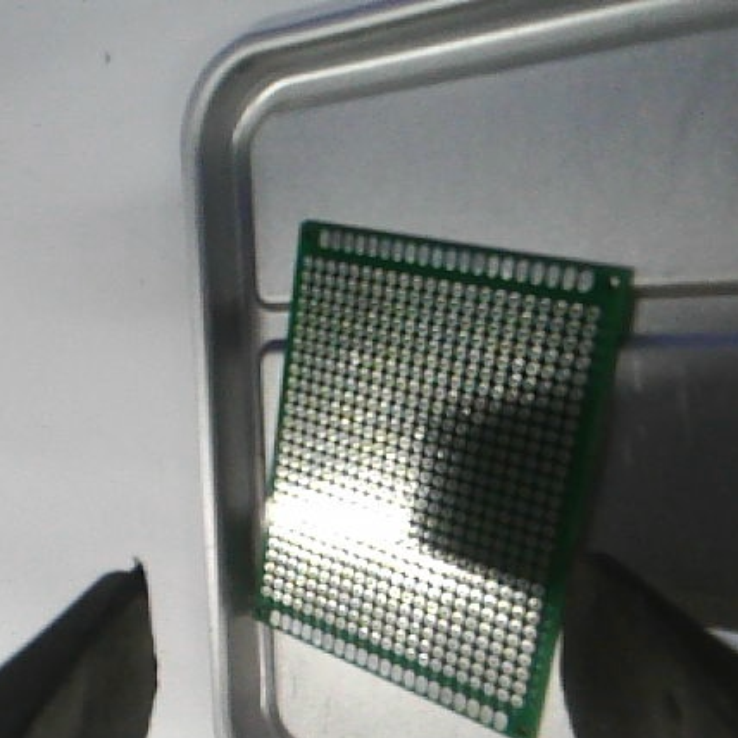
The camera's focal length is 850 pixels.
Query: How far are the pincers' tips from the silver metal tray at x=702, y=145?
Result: 3.2 in
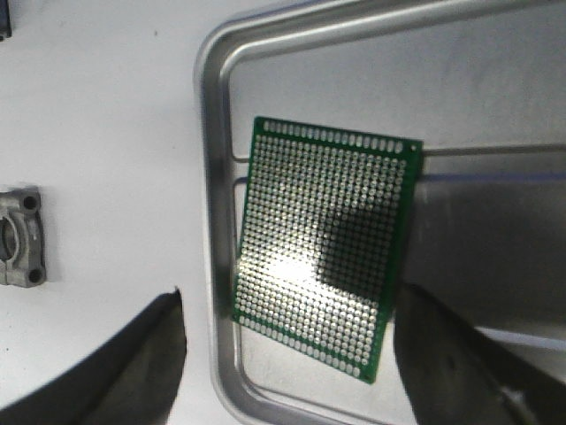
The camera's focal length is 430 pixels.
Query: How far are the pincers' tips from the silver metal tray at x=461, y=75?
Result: 3.2 in
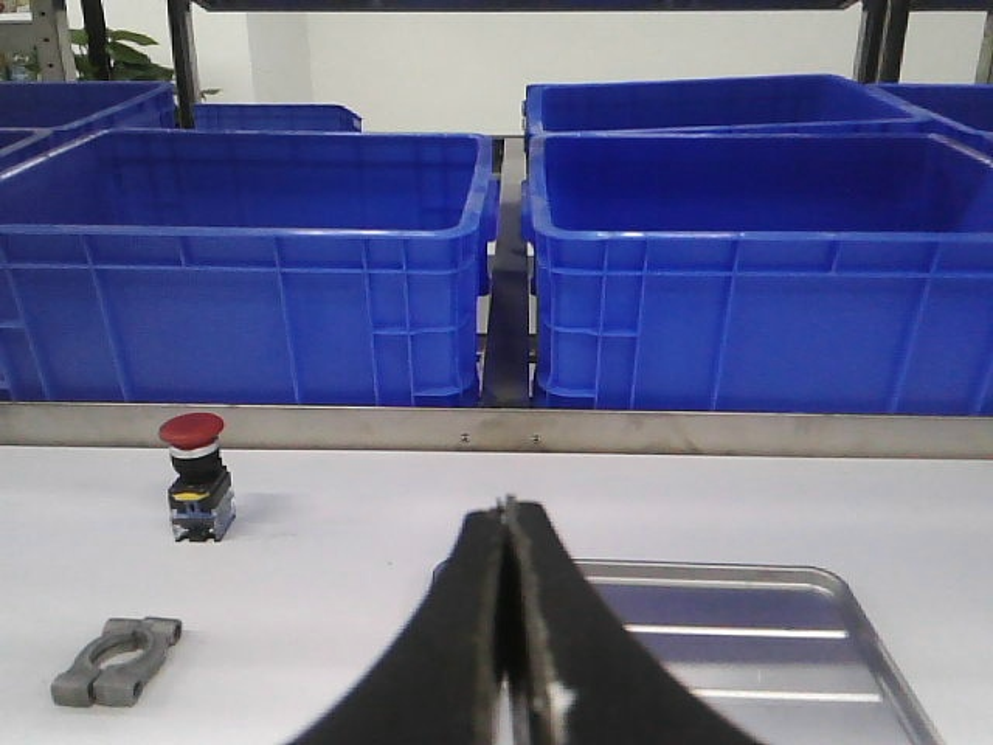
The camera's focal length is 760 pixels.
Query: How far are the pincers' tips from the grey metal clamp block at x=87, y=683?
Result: 13.1 in
